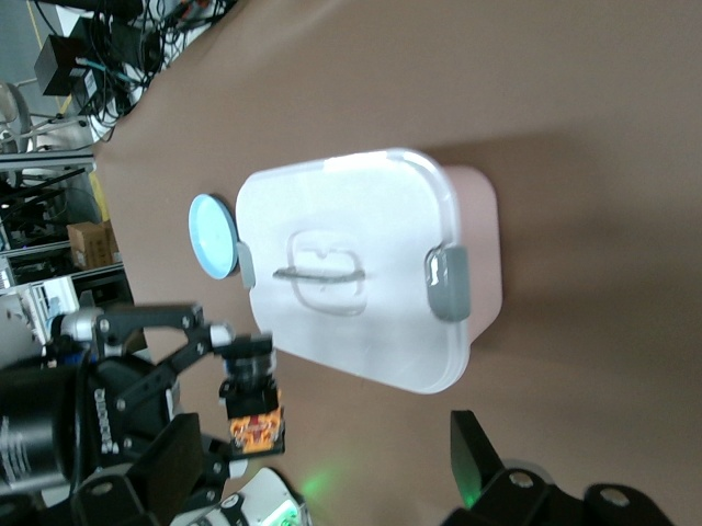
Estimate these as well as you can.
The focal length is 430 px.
Along the viewing direction, how far away is the switch @ (253, 416) in metres? 0.284
Distance of the surface at (423, 122) from the lens in metres? 0.515
how far is the switch @ (253, 416) from the surface at (131, 236) in real life
Use metres. 1.209
Give me the range from the camera to the surface at (131, 236). Use metres. 1.304
Could you estimate how far the surface at (45, 152) is from the camera in metres? 1.277
Estimate depth: the surface at (274, 218). Use metres. 0.510
In this image, which is closer: the surface at (558, 152) or the surface at (272, 297)? surface at (558, 152)
